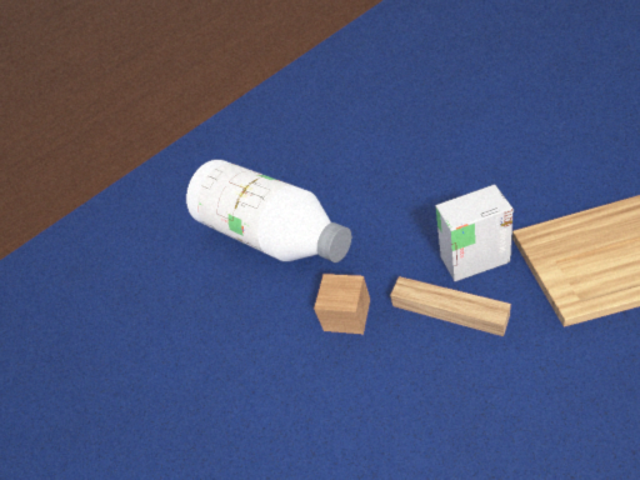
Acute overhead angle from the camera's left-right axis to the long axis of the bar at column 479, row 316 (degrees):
27°
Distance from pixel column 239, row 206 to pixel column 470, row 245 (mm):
192 mm
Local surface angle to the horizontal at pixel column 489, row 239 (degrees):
90°
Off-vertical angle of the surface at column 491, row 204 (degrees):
90°
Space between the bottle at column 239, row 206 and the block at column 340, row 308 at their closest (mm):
16 mm
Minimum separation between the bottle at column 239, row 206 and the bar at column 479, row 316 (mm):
50 mm
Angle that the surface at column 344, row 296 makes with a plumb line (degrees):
90°
